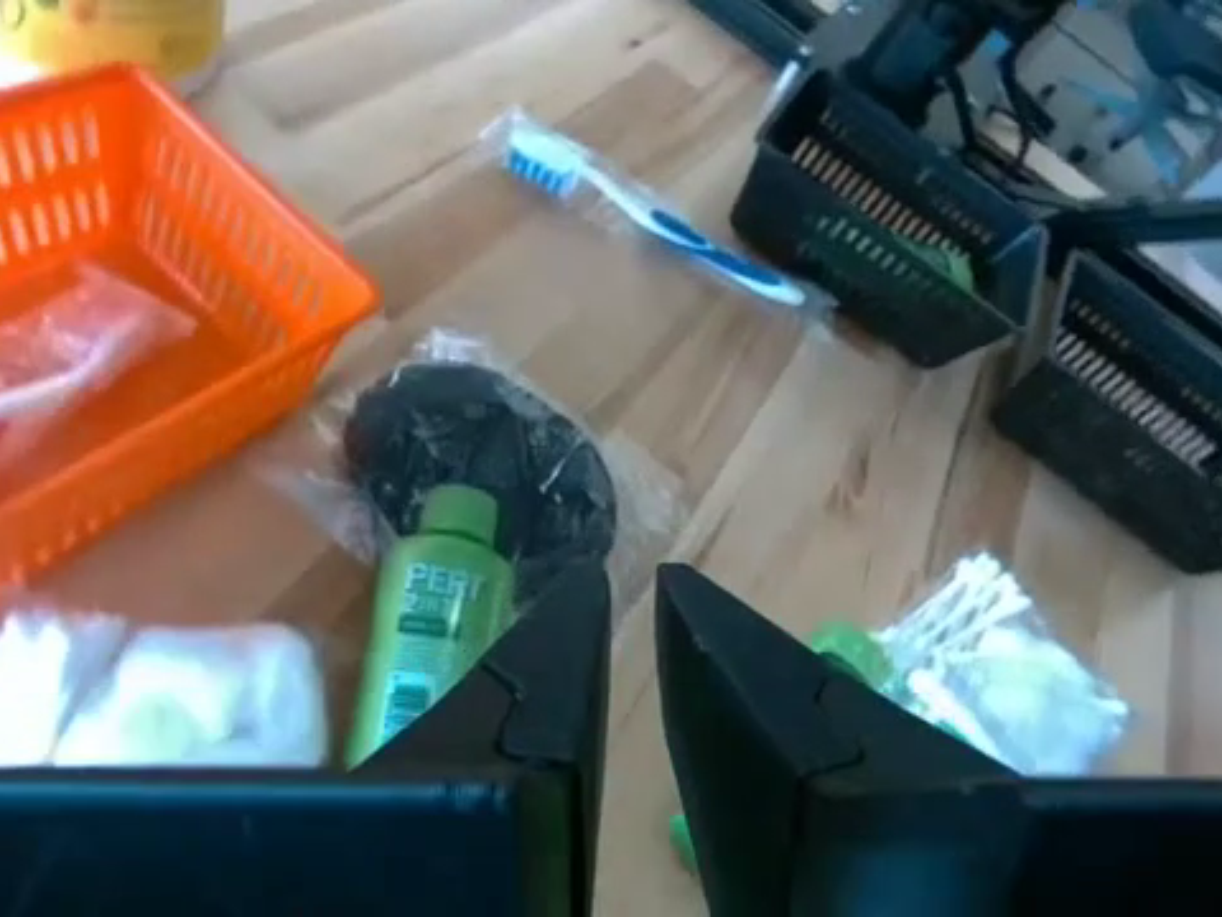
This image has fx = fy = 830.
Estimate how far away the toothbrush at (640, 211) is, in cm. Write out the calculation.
True size ≈ 16.1 cm
Opposite edges: (506, 137), (802, 302)
Apparent size = sqrt((802 - 506)^2 + (302 - 137)^2) = 339 px
Distance from the camera = focal length * true size / apparent size = 830 * 16.1 / 339 = 39.4 cm
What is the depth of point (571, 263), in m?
0.36
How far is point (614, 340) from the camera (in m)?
0.35
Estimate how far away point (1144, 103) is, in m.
2.86
